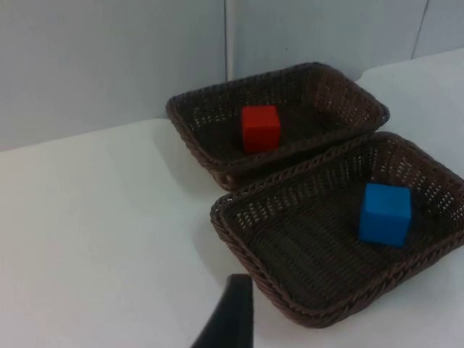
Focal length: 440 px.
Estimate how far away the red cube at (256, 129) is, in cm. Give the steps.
Physical span: about 5.3 cm
Edges: (242, 129), (280, 129)
Span in the image = 280 - 242 = 38 px
Distance = focal length * physical span / span in the image = 440 * 5.3 / 38 = 61.4 cm
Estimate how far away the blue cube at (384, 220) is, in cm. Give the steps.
Physical span: about 6.9 cm
Edges: (382, 243), (389, 185)
Span in the image = sqrt((389 - 382)^2 + (243 - 185)^2) = 58 px
Distance = focal length * physical span / span in the image = 440 * 6.9 / 58 = 52.3 cm
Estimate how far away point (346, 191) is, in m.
0.598
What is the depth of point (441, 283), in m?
0.508
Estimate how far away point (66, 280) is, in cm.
51.2
